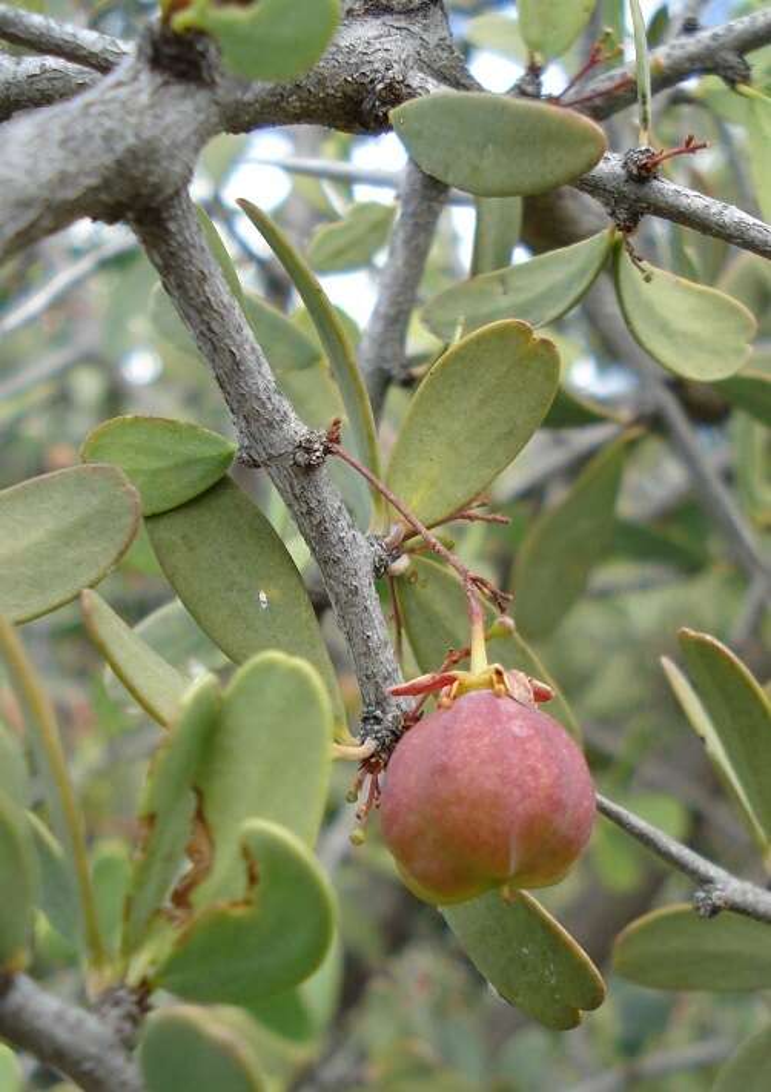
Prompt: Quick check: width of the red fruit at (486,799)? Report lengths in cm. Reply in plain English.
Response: The width of the red fruit at (486,799) is 1.7 cm.

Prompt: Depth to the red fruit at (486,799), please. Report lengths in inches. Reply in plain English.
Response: The red fruit at (486,799) sits 6.1 in from the camera.

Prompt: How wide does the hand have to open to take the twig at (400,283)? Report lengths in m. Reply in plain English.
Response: For the twig at (400,283), the width is 0.005 m.

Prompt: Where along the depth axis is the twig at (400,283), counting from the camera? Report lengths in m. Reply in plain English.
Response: From the lens, the twig at (400,283) is about 0.246 m away.

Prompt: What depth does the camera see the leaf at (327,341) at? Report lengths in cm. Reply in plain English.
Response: The distance from the camera to the leaf at (327,341) is 18.7 cm.

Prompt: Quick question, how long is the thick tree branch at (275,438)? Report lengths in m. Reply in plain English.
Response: A ruler laid along the thick tree branch at (275,438) would read about 0.049 m.

